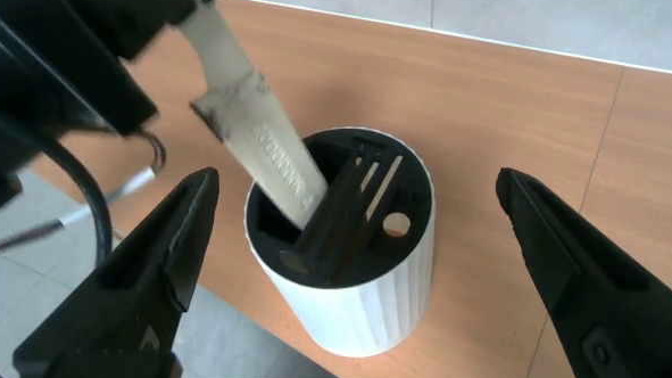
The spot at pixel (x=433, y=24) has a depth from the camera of 0.68 m.
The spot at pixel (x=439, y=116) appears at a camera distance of 0.59 m.
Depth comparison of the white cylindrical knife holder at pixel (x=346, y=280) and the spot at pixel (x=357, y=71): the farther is the spot at pixel (x=357, y=71).
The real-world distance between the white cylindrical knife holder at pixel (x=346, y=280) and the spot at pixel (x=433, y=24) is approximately 0.59 m.
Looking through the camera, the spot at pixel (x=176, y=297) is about 0.09 m away.
